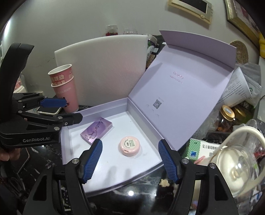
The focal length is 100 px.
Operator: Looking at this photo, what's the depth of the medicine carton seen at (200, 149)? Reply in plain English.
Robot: The z-distance from the camera to the medicine carton seen at (200, 149) is 15.7 centimetres.
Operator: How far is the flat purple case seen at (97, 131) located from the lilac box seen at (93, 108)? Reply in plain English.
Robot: Measured in 3D, the distance from the flat purple case seen at (97, 131) to the lilac box seen at (93, 108) is 7.2 centimetres.
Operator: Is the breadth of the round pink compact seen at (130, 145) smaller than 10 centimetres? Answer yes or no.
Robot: yes
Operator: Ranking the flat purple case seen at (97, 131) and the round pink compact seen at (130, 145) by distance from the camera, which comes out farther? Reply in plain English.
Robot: From the camera's viewpoint, the farther of the flat purple case seen at (97, 131) and the round pink compact seen at (130, 145) is the flat purple case.
